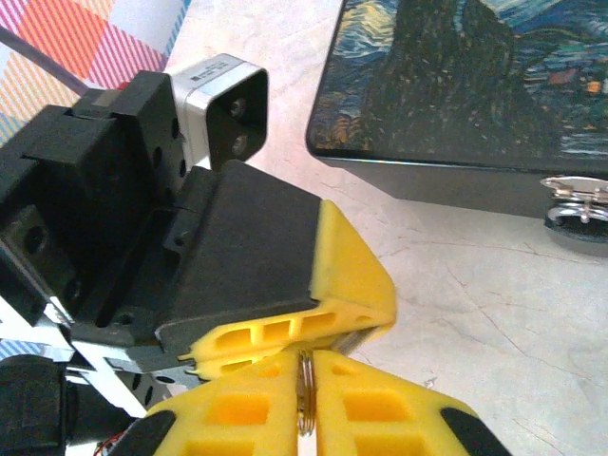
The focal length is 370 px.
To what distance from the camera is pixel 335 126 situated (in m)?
0.180

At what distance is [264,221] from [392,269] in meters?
0.155

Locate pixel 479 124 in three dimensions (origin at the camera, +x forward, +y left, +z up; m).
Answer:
(0.135, -0.065, 0.038)

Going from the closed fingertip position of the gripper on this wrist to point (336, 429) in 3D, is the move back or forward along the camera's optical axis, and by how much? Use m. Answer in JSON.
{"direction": "back", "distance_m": 0.035}

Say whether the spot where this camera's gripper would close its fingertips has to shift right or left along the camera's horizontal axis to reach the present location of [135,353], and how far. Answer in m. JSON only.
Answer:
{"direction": "left", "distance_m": 0.041}

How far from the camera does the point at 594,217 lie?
13.1cm

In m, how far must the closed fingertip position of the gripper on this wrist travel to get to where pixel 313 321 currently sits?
0.014

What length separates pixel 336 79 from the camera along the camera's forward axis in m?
0.186

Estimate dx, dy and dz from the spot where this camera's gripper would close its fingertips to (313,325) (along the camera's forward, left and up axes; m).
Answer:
(0.010, -0.002, 0.009)

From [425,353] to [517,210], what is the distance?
0.308ft

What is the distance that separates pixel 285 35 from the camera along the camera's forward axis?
366mm

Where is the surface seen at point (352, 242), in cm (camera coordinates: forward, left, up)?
(11.0, -1.6, -0.4)

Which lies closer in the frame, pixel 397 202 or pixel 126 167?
pixel 126 167

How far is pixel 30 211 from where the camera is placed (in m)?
0.073

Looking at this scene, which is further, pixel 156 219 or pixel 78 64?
pixel 78 64

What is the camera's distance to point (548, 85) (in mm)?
122

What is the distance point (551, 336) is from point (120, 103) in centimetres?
20.4

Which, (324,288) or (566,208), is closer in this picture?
(324,288)

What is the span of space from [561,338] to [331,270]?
5.71 inches

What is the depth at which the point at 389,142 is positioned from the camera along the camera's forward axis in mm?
158

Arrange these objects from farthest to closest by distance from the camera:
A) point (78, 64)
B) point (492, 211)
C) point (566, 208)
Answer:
point (78, 64) > point (492, 211) > point (566, 208)

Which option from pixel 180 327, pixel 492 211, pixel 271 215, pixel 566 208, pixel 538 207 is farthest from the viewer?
pixel 492 211

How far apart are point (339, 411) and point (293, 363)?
2.1 cm

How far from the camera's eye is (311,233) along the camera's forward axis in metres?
0.103

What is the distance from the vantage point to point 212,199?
0.109 meters

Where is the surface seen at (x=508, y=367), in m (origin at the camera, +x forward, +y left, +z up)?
(0.186, -0.105, -0.069)

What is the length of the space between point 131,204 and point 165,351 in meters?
0.040
